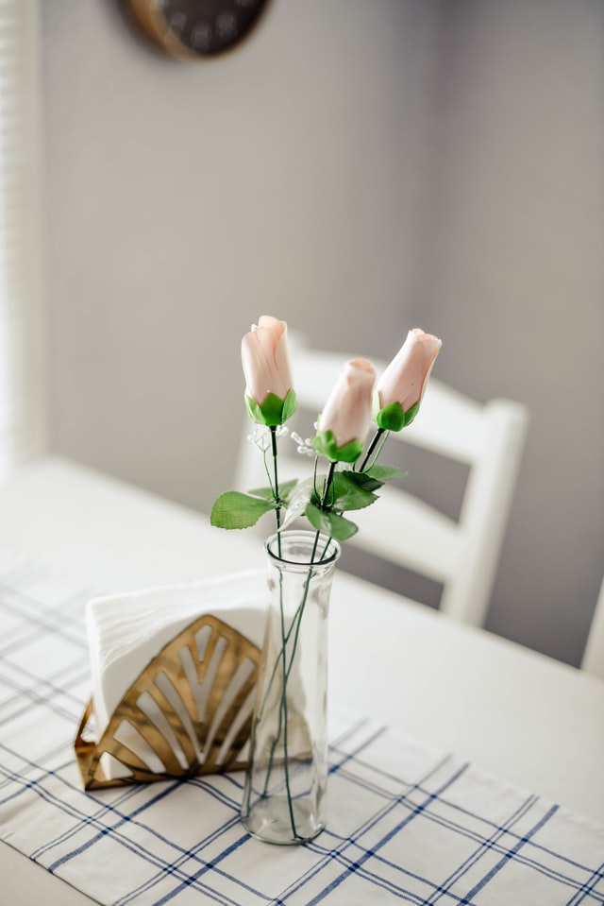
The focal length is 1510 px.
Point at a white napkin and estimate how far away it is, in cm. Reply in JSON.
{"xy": [159, 624], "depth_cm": 102.0}
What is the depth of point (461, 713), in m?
1.13
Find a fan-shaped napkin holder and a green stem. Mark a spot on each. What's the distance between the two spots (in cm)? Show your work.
Fan-shaped napkin holder: at (178, 712), depth ≈ 102.8 cm
Green stem: at (293, 650), depth ≈ 95.5 cm
Difference in the image plane ≈ 9.4 cm
Depth difference = 102.8 − 95.5 = 7.3 cm
Distance = √(difference in the image plane² + depth difference²) = √(9.4² + 7.3²) = 11.9 cm
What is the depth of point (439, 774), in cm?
105.6
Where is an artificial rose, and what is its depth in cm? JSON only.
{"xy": [268, 372], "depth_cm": 90.1}
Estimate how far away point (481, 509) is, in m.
1.36
